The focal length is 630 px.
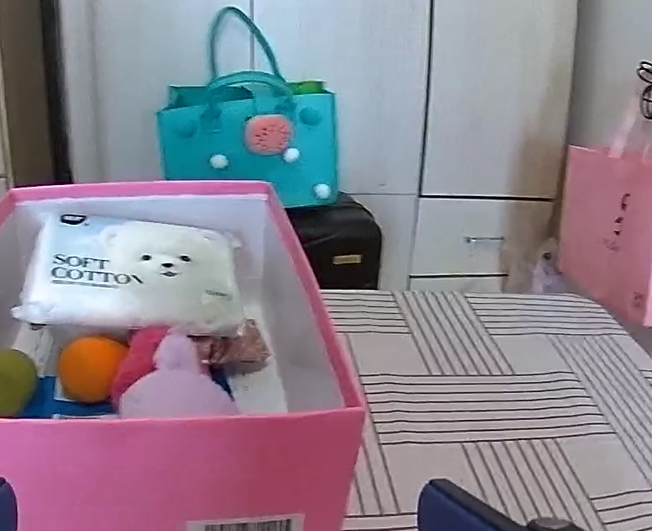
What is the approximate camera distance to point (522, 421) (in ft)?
1.353

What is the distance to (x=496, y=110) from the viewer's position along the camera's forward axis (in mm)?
1263

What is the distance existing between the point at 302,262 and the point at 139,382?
11.0 centimetres

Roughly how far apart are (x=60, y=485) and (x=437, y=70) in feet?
3.765

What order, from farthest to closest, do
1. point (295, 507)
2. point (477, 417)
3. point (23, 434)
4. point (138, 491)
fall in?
1. point (477, 417)
2. point (295, 507)
3. point (138, 491)
4. point (23, 434)

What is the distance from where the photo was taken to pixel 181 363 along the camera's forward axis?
32.4 cm

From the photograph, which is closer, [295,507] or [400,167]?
[295,507]

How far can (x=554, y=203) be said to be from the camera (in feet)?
4.522

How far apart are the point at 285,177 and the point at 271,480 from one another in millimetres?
852

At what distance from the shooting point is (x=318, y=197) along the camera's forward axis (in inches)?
42.43

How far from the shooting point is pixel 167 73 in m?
1.102

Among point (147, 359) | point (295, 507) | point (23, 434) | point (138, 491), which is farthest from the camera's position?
point (147, 359)

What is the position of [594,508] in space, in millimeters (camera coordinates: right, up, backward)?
(169, -139, -337)

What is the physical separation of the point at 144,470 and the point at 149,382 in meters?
0.098

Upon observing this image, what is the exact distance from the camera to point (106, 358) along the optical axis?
13.66 inches

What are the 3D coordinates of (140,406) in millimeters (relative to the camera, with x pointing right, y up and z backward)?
(-92, -70, -298)

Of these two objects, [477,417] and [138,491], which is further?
[477,417]

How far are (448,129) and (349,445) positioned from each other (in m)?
1.114

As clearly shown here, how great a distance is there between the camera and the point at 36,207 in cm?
43.8

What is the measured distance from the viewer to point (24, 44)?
1.212 meters

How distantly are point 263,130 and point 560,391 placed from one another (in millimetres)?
677

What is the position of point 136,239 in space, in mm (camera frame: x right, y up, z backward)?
(-124, 19, -401)

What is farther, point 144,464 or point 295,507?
point 295,507
